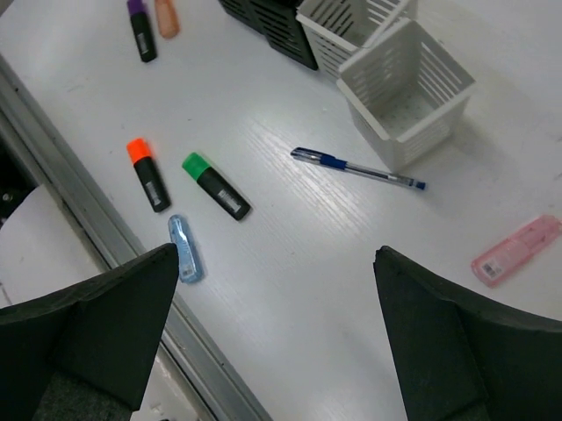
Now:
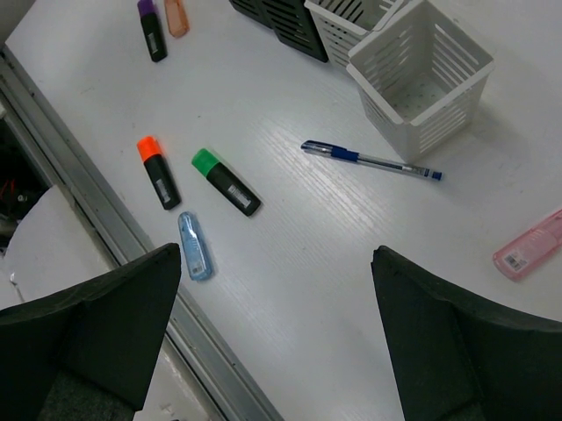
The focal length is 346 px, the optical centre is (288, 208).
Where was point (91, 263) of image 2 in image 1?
[80, 264]
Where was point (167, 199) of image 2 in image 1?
[157, 202]
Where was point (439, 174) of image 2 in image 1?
[423, 184]
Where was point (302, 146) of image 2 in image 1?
[292, 153]
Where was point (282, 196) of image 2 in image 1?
[271, 201]
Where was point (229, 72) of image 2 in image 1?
[220, 76]
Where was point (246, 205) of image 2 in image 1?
[236, 210]
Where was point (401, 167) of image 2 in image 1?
[387, 176]
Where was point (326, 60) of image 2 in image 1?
[316, 69]
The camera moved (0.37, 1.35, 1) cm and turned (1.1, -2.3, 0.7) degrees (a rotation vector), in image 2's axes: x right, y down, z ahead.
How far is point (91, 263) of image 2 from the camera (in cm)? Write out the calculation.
Match in image 1: (80, 264)
Lens distortion: small
Corrected for the turn = (80, 264) rotated by (-1.1, 2.3, -0.7) degrees = (99, 272)
Disparity in y = 272 − 263 = 9 px, too small to triangulate
Depth by eye ≈ 46.0 cm
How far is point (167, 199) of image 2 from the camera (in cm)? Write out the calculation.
Match in image 1: (157, 202)
Lens distortion: small
Corrected for the turn = (157, 202) rotated by (-1.1, 2.3, -0.7) degrees = (173, 210)
Disparity in y = 210 − 199 = 11 px
Pixels from centre = 210 − 208 = 2 px
Depth = (focal length × move down − pixels from centre × move ahead) ÷ disparity = (346 × 1.35 − 2 × 1) ÷ 11 = (467.1 − 2) ÷ 11 = 465.1 ÷ 11 = 42.3 cm
